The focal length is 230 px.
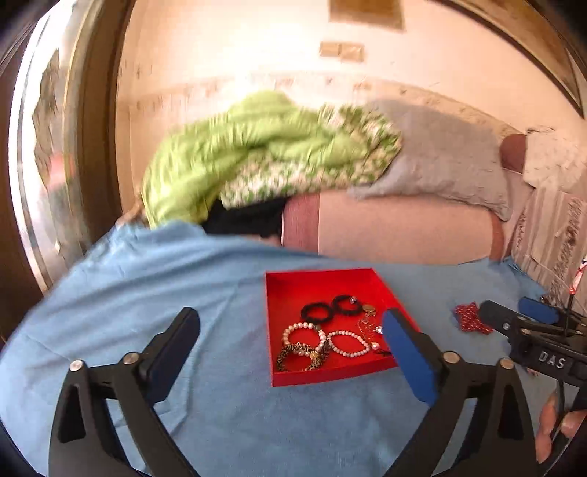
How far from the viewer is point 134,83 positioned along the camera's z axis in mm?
694

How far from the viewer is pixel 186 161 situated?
0.589 metres

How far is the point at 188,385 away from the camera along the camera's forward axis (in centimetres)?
22.9

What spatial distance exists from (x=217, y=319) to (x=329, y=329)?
0.621ft

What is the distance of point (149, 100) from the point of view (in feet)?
2.420

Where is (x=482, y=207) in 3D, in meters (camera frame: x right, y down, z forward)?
(0.672, -0.133, 0.576)

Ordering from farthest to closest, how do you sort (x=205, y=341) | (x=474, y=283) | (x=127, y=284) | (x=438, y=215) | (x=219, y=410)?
(x=438, y=215)
(x=474, y=283)
(x=127, y=284)
(x=205, y=341)
(x=219, y=410)

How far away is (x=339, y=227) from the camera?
60.1cm

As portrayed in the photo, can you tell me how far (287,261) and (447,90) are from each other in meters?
0.965

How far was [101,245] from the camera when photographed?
50.0 centimetres

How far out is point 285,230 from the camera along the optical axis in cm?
66.2

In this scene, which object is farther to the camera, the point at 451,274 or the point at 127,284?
the point at 451,274

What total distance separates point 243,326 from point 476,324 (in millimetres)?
434

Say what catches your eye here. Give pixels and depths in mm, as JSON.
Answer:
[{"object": "red tray", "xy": [316, 281], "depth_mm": 466}]

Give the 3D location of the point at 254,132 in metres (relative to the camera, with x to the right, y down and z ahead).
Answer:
(-0.105, -0.317, 0.575)

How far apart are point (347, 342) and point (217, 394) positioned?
0.687ft

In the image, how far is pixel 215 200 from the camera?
25.68 inches

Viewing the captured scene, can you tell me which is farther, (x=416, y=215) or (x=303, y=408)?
(x=416, y=215)
